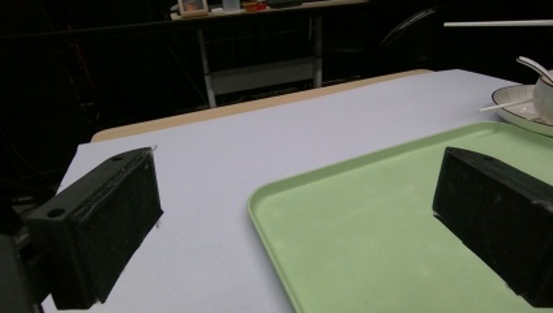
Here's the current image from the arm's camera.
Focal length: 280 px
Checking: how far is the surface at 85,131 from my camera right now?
1.547 m.
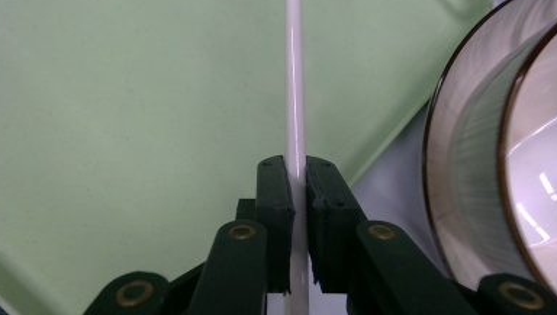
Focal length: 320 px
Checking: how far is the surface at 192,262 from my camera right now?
0.145 m.
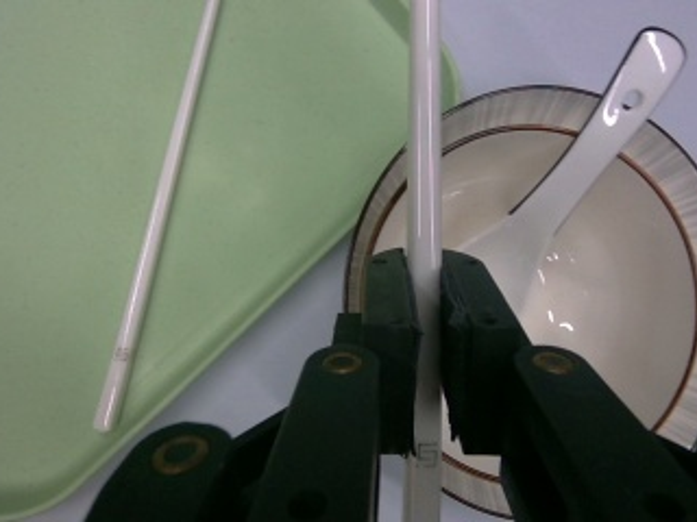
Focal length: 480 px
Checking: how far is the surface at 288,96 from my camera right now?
0.208 m.
